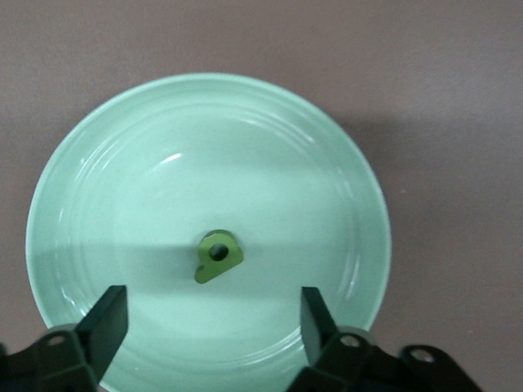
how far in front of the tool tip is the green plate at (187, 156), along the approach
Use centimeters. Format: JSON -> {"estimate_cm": 4.8}
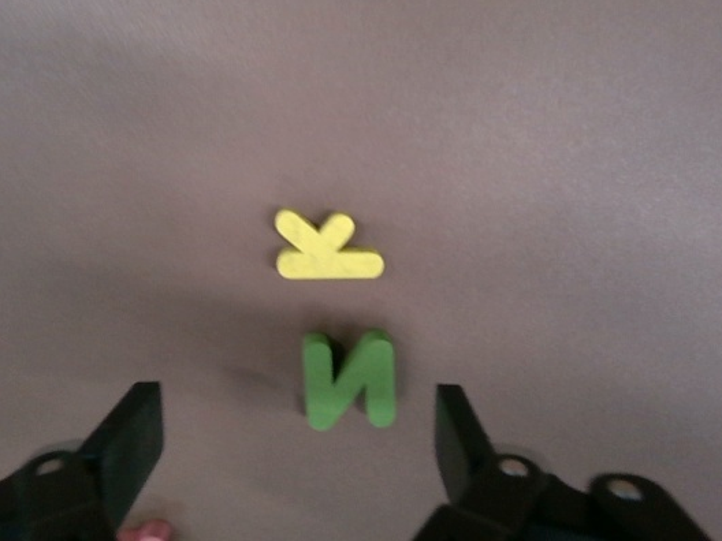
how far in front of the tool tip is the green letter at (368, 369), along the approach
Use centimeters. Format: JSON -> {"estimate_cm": 1.1}
